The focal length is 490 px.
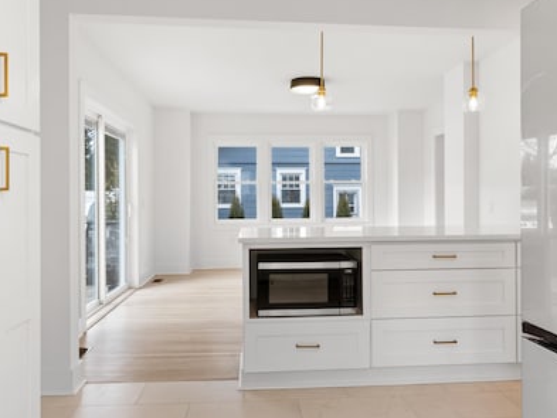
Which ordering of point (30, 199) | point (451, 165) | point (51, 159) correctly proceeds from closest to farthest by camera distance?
point (30, 199), point (51, 159), point (451, 165)

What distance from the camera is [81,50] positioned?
419 centimetres

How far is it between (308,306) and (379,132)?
225 inches

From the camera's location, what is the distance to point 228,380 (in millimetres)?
3129

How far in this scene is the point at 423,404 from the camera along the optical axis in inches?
108

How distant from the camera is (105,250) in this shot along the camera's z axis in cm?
545

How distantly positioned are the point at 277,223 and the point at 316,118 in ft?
6.19

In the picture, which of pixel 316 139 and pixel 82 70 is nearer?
pixel 82 70

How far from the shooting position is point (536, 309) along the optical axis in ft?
5.11

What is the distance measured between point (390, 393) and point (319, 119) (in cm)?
588

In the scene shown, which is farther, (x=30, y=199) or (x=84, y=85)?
(x=84, y=85)

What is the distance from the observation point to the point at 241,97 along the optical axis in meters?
6.82

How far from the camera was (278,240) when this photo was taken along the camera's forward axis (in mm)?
2982

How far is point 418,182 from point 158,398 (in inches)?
233

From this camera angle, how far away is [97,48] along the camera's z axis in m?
4.62

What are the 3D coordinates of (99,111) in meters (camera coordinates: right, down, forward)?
(-1.79, -0.98, 4.95)

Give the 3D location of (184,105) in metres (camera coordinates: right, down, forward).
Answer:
(-1.40, -1.55, 7.38)

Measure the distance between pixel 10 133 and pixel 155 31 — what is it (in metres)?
2.89

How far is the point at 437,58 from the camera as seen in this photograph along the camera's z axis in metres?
5.02

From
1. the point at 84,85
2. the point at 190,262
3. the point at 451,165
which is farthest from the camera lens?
the point at 190,262

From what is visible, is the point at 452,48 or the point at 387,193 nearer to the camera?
the point at 452,48

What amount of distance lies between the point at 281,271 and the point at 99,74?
3.00 meters

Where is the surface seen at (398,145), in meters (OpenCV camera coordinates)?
(1.93, -1.02, 7.73)
